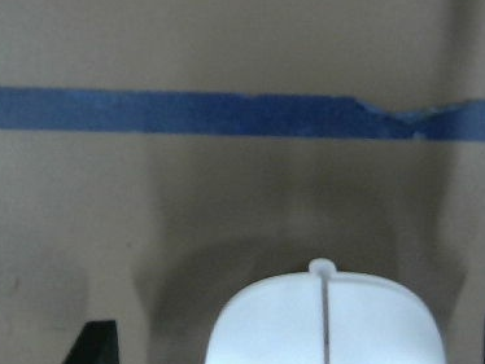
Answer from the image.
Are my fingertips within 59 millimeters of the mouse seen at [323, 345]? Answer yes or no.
yes
